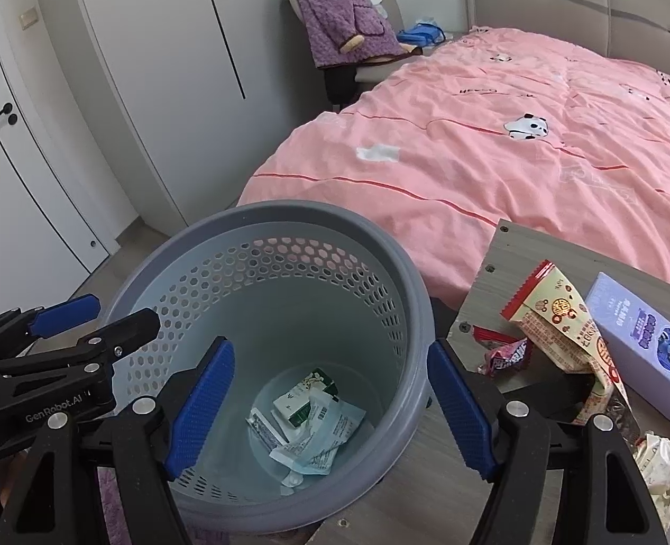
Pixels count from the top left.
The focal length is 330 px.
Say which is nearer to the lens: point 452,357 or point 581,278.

point 452,357

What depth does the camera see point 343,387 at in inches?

around 16.6 in

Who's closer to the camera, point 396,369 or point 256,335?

point 396,369

